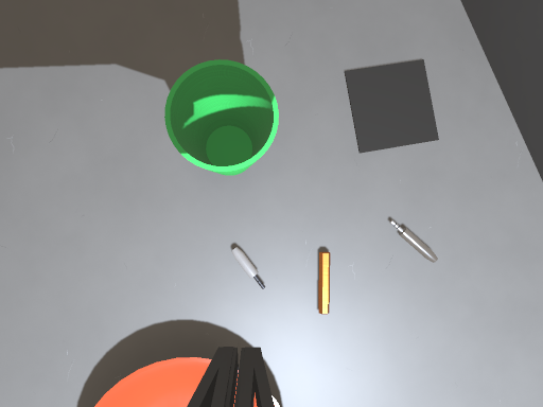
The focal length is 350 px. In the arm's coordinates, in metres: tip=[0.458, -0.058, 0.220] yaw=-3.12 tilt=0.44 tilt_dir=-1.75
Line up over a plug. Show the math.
Plug: pixel (246, 265)
Spot straight below the gripper: (242, 263)
Gap right in the image ≈ 0.004 m
Gap up in the image ≈ -0.002 m
Image right, in the arm's axes = (cos(yaw), sin(yaw)) = (cos(-3.12), sin(-3.12)) = (-1.000, -0.022)
Image up, in the arm's axes = (-sin(yaw), cos(yaw)) = (0.022, -1.000)
Move = gap right * image right + gap up * image up = 0.004 * (-1.000, -0.022) + (-0.002) * (0.022, -1.000) = (-0.004, 0.002) m
New position = tip + move = (0.458, -0.058) + (-0.004, 0.002) = (0.454, -0.056) m
Distance to move = sqrt((-0.004)^2 + 0.002^2) = 0.004 m
Already lined up (within 0.02 m)? 0.004 < 0.02, so yes
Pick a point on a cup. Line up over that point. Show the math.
Cup: pixel (222, 116)
Spot straight below the gripper: (242, 263)
Gap right in the image ≈ -0.016 m
Gap up in the image ≈ 0.119 m
Image right, in the arm's axes = (cos(yaw), sin(yaw)) = (cos(-3.12), sin(-3.12)) = (-1.000, -0.022)
Image up, in the arm's axes = (-sin(yaw), cos(yaw)) = (0.022, -1.000)
Move = gap right * image right + gap up * image up = -0.016 * (-1.000, -0.022) + 0.119 * (0.022, -1.000) = (0.019, -0.119) m
New position = tip + move = (0.458, -0.058) + (0.019, -0.119) = (0.477, -0.177) m
Distance to move = sqrt(0.019^2 + (-0.119)^2) = 0.121 m
Already lined up (within 0.02 m)? 0.121 >= 0.02, so no
